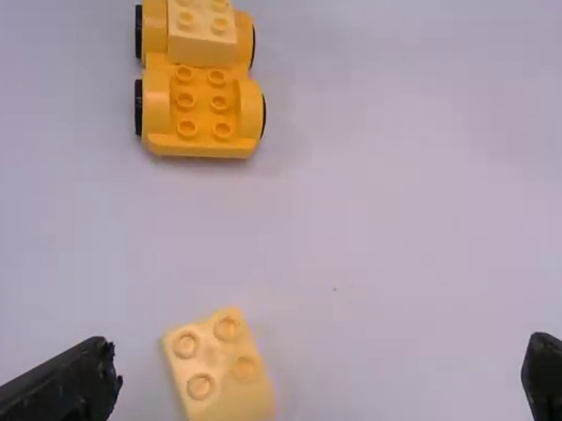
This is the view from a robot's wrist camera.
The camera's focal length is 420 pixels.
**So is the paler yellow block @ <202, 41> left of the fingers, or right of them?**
left

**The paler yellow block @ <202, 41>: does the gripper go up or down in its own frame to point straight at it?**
up

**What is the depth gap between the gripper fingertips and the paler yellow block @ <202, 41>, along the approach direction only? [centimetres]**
approximately 14.3 cm

